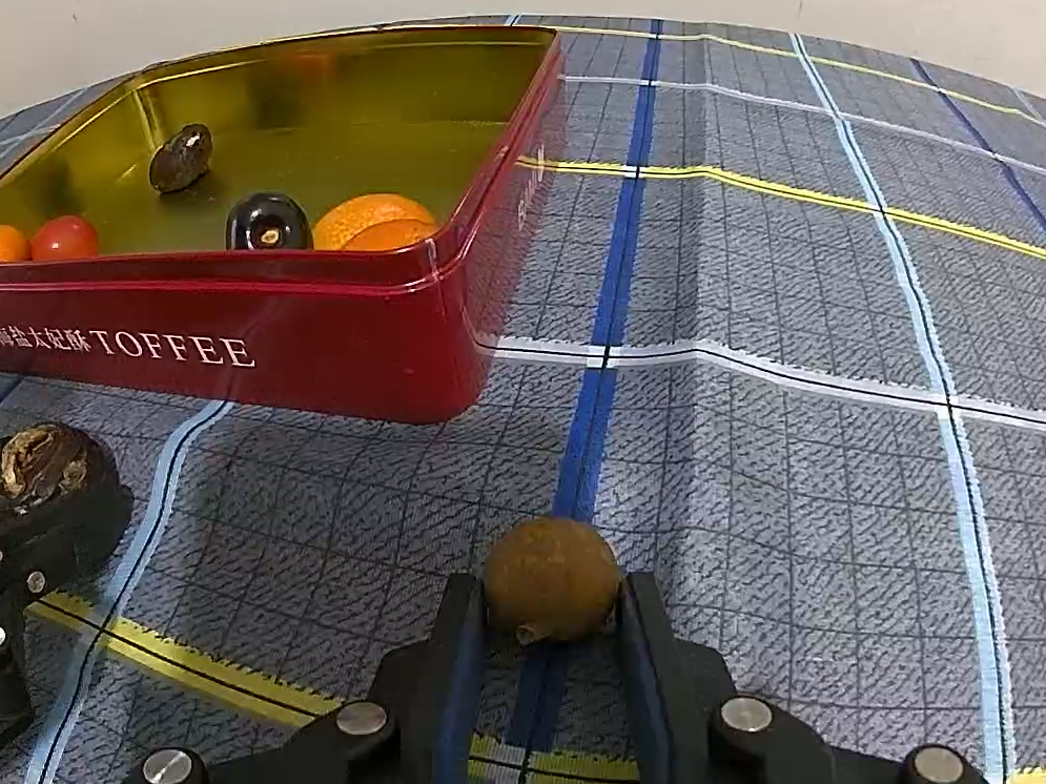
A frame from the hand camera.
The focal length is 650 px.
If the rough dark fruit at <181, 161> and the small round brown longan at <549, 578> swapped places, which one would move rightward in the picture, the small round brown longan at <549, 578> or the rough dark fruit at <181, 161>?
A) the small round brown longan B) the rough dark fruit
B

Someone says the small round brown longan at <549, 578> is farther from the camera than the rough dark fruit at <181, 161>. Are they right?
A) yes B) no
B

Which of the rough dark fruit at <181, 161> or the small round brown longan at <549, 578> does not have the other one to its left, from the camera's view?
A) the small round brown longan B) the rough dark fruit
B

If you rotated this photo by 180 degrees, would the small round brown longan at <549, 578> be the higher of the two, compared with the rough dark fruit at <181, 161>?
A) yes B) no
A

